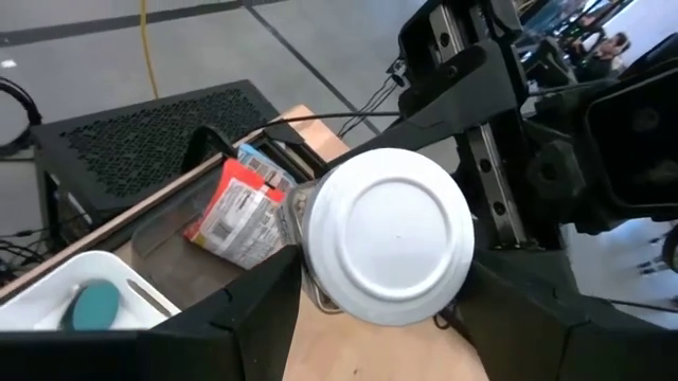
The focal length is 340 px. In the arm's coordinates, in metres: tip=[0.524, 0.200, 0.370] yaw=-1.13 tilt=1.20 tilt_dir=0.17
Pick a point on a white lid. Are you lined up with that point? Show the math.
White lid: at (391, 235)
Going straight down, the gripper lands at: (373, 253)
Gap right in the picture ≈ -0.010 m, ignoring height (the point only appears right of the landing spot because of the viewpoint)
Gap up in the picture ≈ -0.010 m, ignoring height (the point only appears above the landing spot because of the viewpoint)
Picture right, in the arm's axes = (cos(yaw), sin(yaw)) = (cos(-1.13), sin(-1.13)) = (0.427, -0.904)
Picture up, in the arm's axes = (-sin(yaw), cos(yaw)) = (0.904, 0.427)
Move = gap right × picture right + gap up × picture up = -0.010 × (0.427, -0.904) + (-0.010) × (0.904, 0.427) = (-0.013, 0.005) m
Goal = tip + move = (0.524, 0.200) + (-0.013, 0.005) = (0.511, 0.205) m
Length of the move = √((-0.013)² + 0.005²) = 0.014 m
Lined up (within 0.02 m)? 0.014 < 0.02, so yes
